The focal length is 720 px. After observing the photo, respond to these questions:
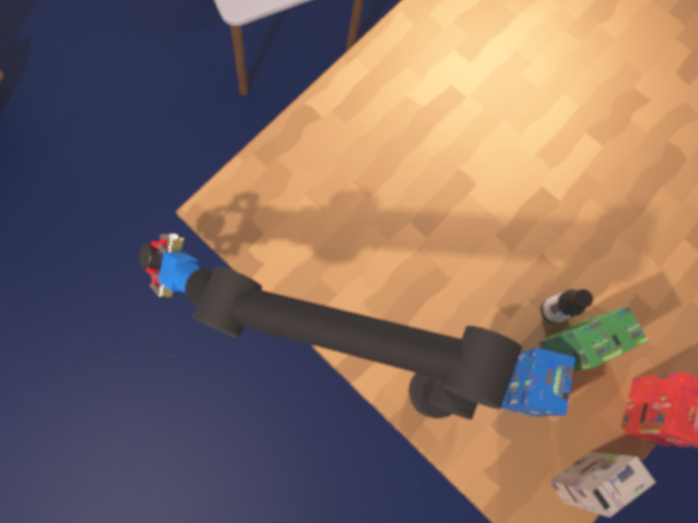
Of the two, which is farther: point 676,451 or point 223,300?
point 676,451

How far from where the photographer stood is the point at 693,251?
4.400ft

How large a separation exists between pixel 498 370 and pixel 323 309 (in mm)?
219

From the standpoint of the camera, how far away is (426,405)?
3.959 feet

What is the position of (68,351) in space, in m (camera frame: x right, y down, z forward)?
(-0.833, 0.268, 2.109)

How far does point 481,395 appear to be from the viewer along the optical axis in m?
0.796

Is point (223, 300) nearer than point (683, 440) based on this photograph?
Yes

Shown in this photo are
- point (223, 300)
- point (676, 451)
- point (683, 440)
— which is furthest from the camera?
point (676, 451)

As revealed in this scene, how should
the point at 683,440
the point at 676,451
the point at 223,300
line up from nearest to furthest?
the point at 223,300 < the point at 683,440 < the point at 676,451

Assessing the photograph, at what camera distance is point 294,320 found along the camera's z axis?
884 millimetres

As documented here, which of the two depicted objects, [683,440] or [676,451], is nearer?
[683,440]

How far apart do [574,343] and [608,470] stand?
19.0cm

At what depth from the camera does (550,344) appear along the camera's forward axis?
123.7 cm

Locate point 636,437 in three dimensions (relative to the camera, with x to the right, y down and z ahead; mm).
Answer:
(485, 297, 1259)

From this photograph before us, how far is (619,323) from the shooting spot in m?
1.138

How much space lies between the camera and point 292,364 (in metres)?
2.159

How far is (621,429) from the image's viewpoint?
125.8 cm

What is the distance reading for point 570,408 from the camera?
1262 mm

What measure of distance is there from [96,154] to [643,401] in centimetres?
173.9

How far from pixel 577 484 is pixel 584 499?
0.94 inches

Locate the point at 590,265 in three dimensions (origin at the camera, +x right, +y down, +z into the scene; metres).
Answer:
(0.430, 0.007, 1.319)

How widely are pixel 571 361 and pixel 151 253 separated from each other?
0.657 m

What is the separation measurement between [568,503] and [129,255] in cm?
148.0
